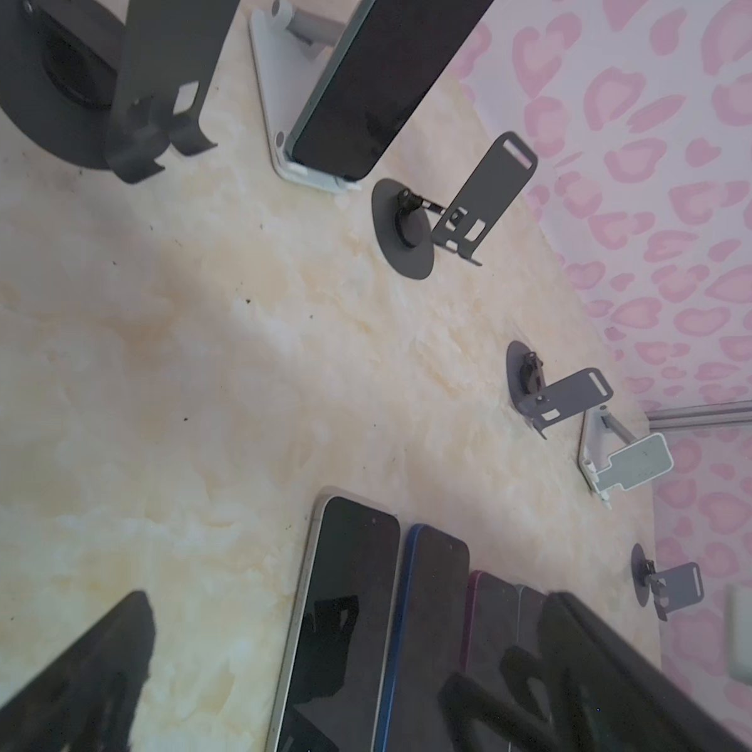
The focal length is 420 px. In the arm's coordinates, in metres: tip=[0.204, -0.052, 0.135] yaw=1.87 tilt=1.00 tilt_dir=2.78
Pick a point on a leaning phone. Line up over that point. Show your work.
Leaning phone: at (385, 85)
Where the gripper would land: (135, 561)
Gap right in the image ≈ 0.082 m
Gap up in the image ≈ 0.242 m
Image right, in the arm's axes = (cos(yaw), sin(yaw)) = (cos(1.87), sin(1.87)) = (-0.295, 0.956)
Image up, in the arm's axes = (-sin(yaw), cos(yaw)) = (-0.956, -0.295)
Move = gap right × image right + gap up × image up = 0.082 × (-0.295, 0.956) + 0.242 × (-0.956, -0.295) = (-0.256, 0.007) m
Goal = tip + move = (0.204, -0.052) + (-0.256, 0.007) = (-0.052, -0.045) m
Length of the move = √((-0.256)² + 0.007²) = 0.256 m
Lined up to begin with (within 0.02 m)? 0.256 ≥ 0.02, so no
